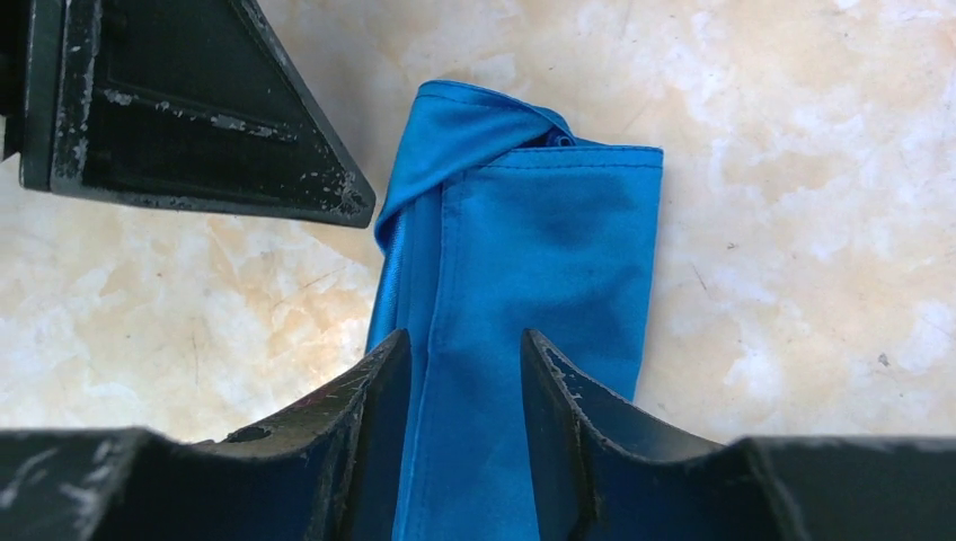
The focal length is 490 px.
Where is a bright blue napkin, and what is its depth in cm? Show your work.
Position in the image: (515, 228)
Edge pixels: (376, 305), (644, 332)
Size in the image = √((644 − 376)² + (332 − 305)²) = 269 px
Physical size ≈ 9.2 cm
Depth = focal length × physical size ÷ size in the image = 490 × 9.2 ÷ 269 = 16.8 cm
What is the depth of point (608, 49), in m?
0.181
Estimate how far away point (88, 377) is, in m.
0.200
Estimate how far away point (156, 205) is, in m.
0.119
